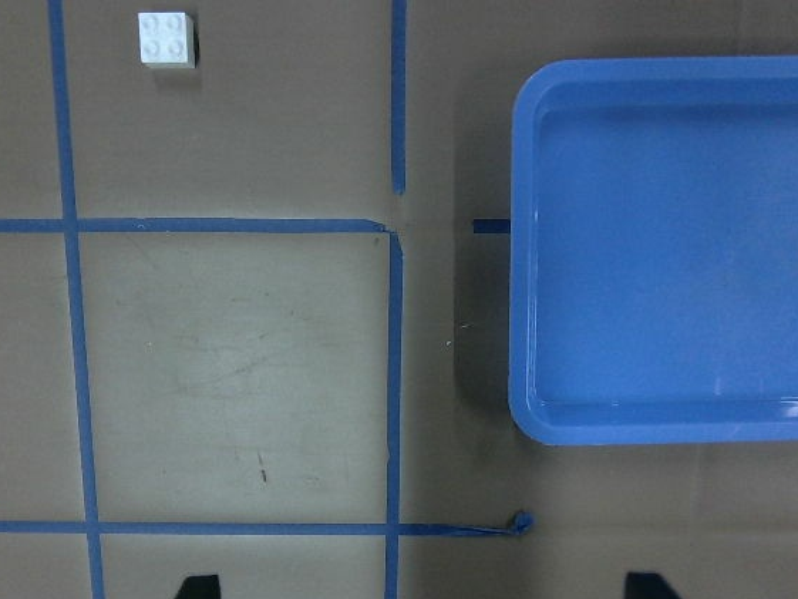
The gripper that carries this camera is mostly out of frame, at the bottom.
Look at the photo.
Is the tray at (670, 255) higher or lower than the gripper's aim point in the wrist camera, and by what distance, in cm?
up 8.5 centimetres

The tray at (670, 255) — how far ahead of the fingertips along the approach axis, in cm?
about 34.2 centimetres

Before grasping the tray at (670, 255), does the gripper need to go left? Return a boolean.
false

